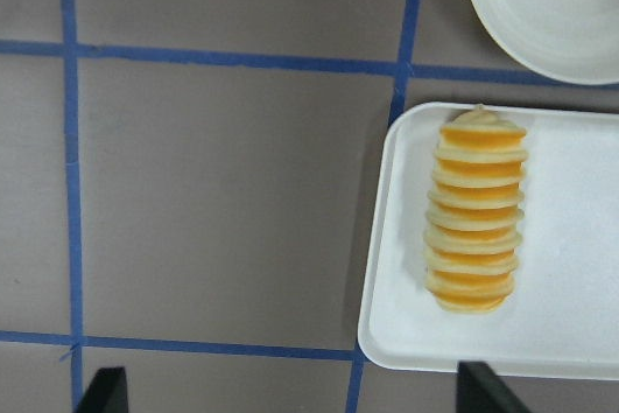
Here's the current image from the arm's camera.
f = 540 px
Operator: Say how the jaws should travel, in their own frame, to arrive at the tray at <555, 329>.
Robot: It's 24.0 centimetres to the right, 9.6 centimetres down and 27.7 centimetres forward.
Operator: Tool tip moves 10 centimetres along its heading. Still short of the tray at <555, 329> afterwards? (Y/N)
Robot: Y
